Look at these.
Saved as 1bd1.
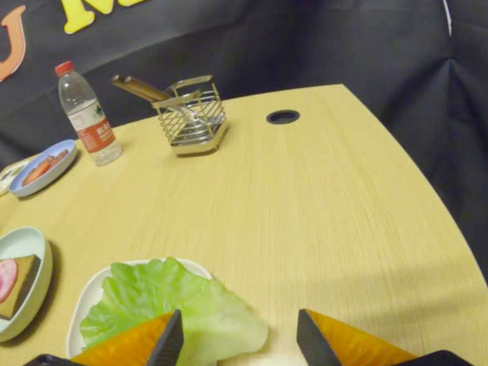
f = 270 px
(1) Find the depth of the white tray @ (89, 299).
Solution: Roughly 20.3 cm.
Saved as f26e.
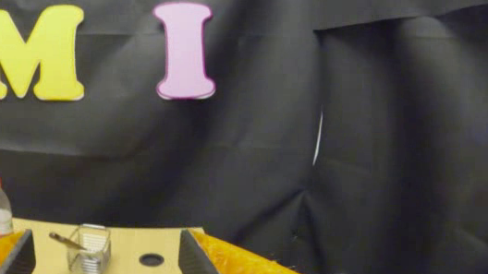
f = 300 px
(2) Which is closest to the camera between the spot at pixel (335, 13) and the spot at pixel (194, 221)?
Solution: The spot at pixel (335, 13).
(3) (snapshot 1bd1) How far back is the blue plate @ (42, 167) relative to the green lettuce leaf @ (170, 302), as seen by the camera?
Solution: Roughly 31.8 cm.
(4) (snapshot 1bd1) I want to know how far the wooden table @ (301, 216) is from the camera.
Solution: Roughly 25.5 cm.
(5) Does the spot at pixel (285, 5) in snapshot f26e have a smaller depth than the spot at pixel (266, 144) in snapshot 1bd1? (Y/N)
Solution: N.
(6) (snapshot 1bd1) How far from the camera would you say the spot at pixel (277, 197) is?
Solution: Roughly 28.7 cm.
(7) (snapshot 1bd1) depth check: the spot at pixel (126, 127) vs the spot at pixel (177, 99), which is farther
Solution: The spot at pixel (126, 127).
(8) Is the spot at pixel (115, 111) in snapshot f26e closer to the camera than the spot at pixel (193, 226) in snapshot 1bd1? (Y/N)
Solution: N.
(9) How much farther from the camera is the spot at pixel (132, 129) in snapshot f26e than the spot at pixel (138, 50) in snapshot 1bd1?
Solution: 17.8 cm.
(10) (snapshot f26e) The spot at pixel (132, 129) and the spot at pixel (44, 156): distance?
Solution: Roughly 28.5 cm.
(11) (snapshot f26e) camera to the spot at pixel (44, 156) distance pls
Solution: Roughly 71.7 cm.
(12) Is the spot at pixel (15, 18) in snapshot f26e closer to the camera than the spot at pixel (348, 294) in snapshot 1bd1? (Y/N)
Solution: N.
